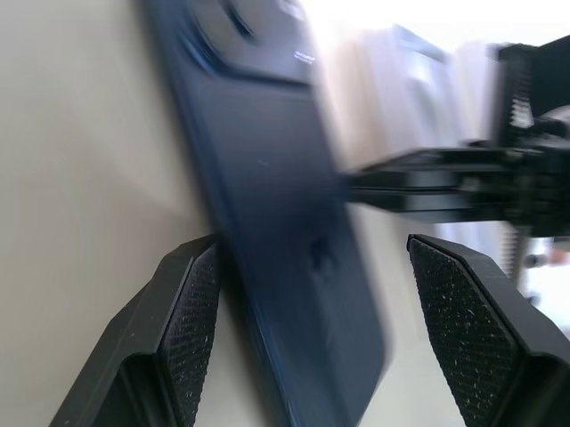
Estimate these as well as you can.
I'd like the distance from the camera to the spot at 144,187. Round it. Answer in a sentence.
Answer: The camera is 10 cm from the spot at 144,187.
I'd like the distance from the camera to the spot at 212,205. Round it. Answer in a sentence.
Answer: The camera is 10 cm from the spot at 212,205.
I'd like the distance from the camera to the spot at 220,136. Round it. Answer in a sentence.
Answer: The camera is 10 cm from the spot at 220,136.
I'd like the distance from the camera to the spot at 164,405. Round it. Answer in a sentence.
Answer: The camera is 6 cm from the spot at 164,405.
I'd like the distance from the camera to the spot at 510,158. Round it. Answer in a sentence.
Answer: The camera is 15 cm from the spot at 510,158.
